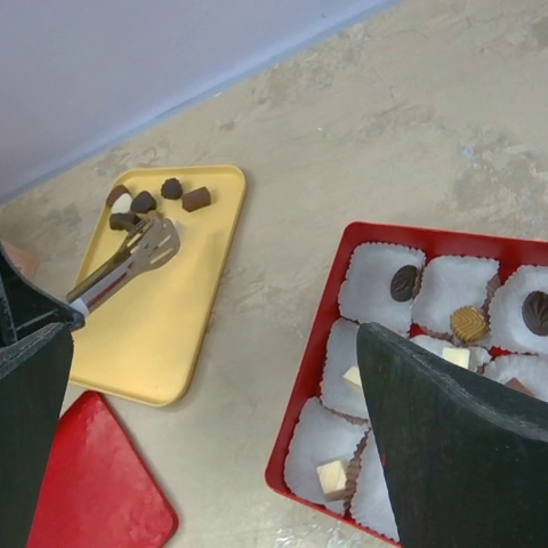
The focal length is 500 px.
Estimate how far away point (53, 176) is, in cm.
82.2
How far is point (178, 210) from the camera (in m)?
0.647
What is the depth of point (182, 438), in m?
0.522
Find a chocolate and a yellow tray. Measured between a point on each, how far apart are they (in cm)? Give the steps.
Chocolate: pixel (540, 313), depth ~ 39.8 cm
Yellow tray: pixel (139, 337), depth ~ 59.9 cm
Difference across the image ~ 35.8 cm
Depth difference = 59.9 - 39.8 = 20.1 cm
Straight-line distance = sqrt(difference across the image**2 + depth difference**2) = sqrt(35.8**2 + 20.1**2) = 41.1 cm
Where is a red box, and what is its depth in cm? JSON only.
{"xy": [516, 251], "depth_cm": 41.1}
